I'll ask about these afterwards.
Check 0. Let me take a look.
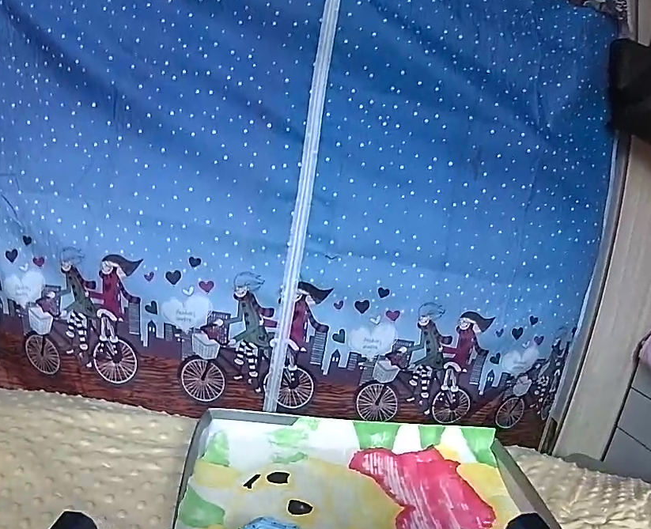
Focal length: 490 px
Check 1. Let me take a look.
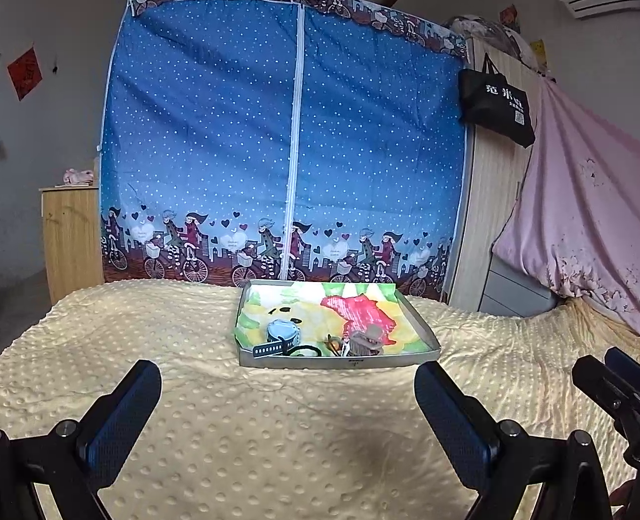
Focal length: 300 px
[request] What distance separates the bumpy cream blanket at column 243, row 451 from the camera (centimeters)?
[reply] 26.9 cm
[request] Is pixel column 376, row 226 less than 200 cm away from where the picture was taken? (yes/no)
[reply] yes
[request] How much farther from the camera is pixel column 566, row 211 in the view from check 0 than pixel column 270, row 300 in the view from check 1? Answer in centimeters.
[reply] 40.0 cm
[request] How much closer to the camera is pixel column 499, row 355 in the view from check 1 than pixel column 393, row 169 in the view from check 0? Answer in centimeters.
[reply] 43.0 cm
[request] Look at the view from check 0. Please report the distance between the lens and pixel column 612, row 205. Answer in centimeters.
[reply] 114.9 cm
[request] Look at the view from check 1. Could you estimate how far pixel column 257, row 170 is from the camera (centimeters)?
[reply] 104.5 cm
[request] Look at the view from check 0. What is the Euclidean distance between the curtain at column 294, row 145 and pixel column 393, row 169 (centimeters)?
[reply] 20.2 cm
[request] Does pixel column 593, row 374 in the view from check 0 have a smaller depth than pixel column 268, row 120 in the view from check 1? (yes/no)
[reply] no
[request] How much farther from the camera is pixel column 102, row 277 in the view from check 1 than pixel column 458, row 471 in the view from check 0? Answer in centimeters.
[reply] 63.3 cm
